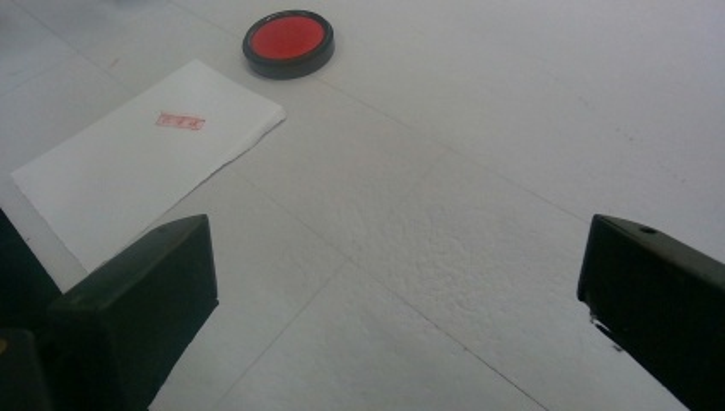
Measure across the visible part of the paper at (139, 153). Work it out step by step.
Actual size ≈ 14.5 cm
Endpoints: (50, 225), (231, 81)
Size in pixels = √((231 - 50)² + (225 - 81)²) = 231 px
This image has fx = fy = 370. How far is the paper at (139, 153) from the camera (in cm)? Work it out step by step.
Distance from the camera = focal length × actual size / size in pixels = 370 × 14.5 / 231 = 23.2 cm
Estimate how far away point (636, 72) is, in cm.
24.6
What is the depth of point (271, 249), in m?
0.197
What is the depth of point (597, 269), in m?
0.084
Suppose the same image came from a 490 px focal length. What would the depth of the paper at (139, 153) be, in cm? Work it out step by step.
Distance from the camera = focal length × actual size / size in pixels = 490 × 14.5 / 231 = 30.8 cm
